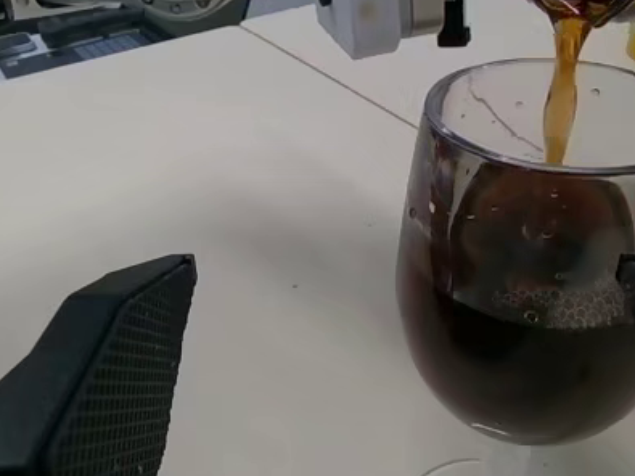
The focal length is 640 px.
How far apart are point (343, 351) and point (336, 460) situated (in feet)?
0.19

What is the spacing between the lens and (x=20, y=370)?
2.67 inches

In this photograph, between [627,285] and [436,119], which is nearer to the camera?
[627,285]

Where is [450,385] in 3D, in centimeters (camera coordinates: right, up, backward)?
(3.5, -3.8, -16.4)

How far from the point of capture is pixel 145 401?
0.265ft

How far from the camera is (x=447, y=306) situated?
0.15 metres

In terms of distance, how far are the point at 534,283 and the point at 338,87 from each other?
44.6 centimetres

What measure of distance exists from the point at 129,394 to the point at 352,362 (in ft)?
0.77

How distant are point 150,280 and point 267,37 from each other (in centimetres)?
63.8

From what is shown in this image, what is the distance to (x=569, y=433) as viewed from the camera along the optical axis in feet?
0.52

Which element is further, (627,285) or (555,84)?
(555,84)

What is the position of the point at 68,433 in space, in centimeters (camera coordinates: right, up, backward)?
(-2.4, -1.9, -6.2)

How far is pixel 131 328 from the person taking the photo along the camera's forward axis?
77 millimetres

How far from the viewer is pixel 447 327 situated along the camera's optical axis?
156 millimetres

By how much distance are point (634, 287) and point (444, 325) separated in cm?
6.4

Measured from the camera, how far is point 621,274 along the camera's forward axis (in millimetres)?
101

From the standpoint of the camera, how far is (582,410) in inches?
5.92

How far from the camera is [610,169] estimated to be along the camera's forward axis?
128 millimetres

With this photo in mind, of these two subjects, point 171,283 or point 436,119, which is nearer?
point 171,283

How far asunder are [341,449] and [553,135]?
0.16 metres

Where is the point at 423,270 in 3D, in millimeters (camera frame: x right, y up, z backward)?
(27, -8, -159)
